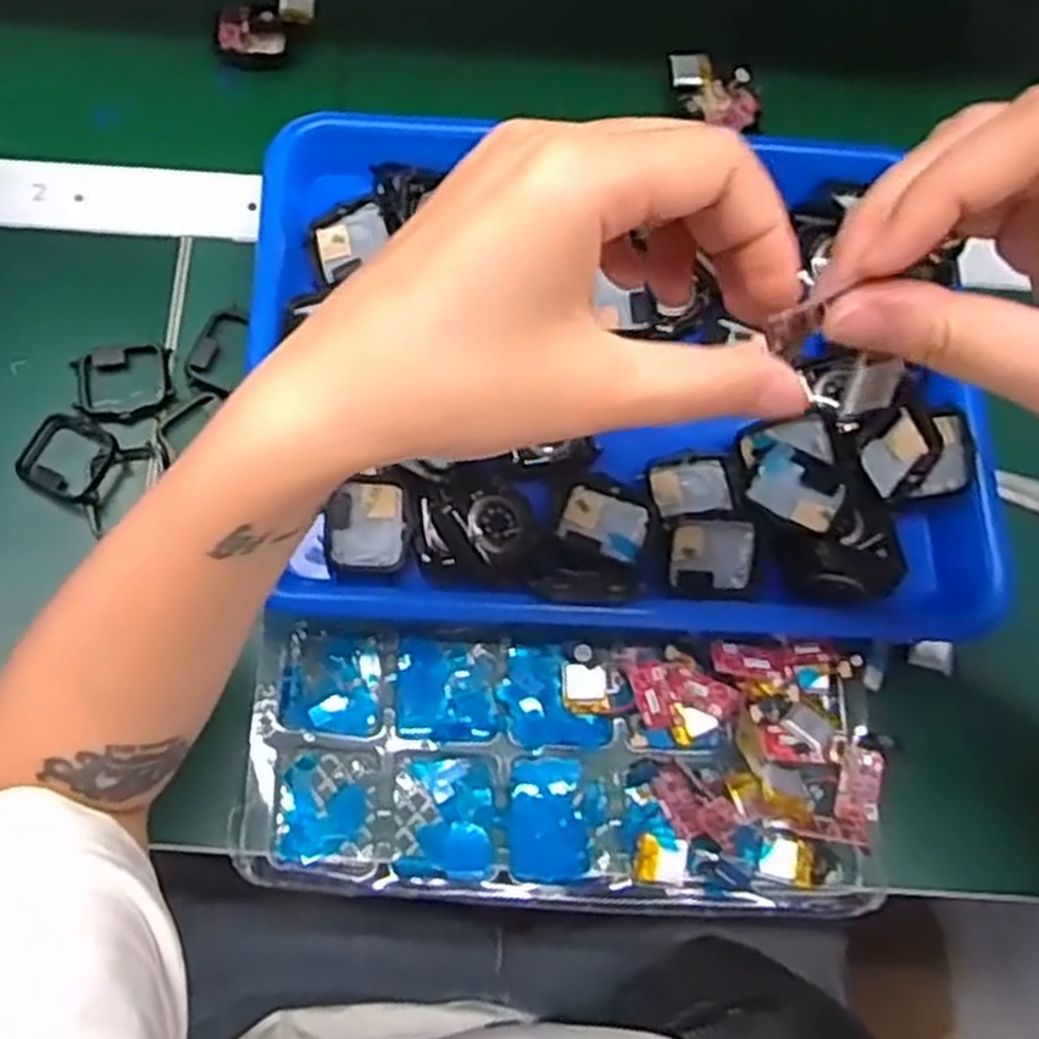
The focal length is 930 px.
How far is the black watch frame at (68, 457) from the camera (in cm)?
43.0
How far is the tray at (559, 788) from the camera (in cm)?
38.9
